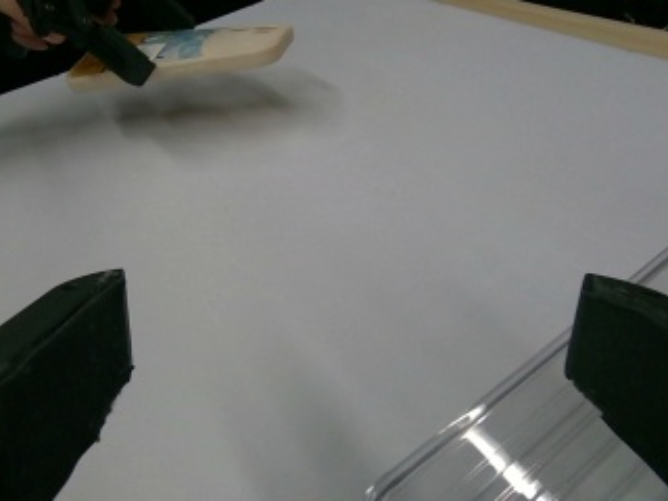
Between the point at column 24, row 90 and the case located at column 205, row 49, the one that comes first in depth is the case located at column 205, row 49.
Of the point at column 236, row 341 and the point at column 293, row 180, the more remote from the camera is the point at column 293, row 180.
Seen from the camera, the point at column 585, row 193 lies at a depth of 249 mm.
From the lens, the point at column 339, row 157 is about 304 mm away.
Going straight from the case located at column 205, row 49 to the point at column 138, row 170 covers 100 mm.
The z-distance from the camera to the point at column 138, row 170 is 330 mm.
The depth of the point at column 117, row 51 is 293 mm.
